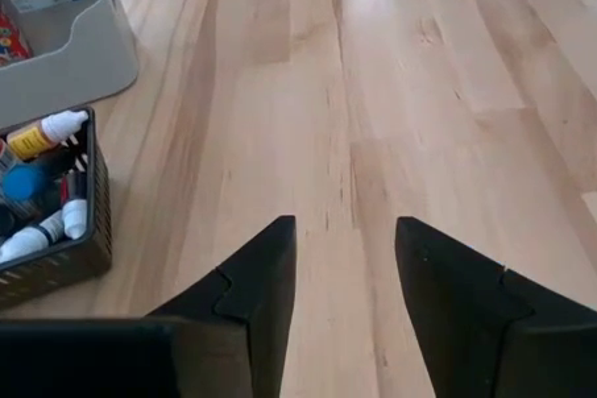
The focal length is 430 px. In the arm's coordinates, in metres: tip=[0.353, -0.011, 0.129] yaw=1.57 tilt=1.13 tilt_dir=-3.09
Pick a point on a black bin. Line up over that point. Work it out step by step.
Black bin: pixel (3, 220)
Spot straight below the gripper: below the picture
Error right in the picture ≈ -0.198 m
Error up in the picture ≈ 0.085 m
Picture right, in the arm's axes = (cos(yaw), sin(yaw)) = (cos(1.57), sin(1.57)) = (0.001, 1.000)
Picture up, in the arm's axes = (-sin(yaw), cos(yaw)) = (-1.000, 0.001)
Move = error right × picture right + error up × picture up = -0.198 × (0.001, 1.000) + 0.085 × (-1.000, 0.001) = (-0.085, -0.198) m
New position = tip + move = (0.353, -0.011) + (-0.085, -0.198) = (0.268, -0.209) m
Length of the move = √((-0.085)² + (-0.198)²) = 0.215 m
Lined up to begin with (within 0.02 m)? 0.215 ≥ 0.02, so no
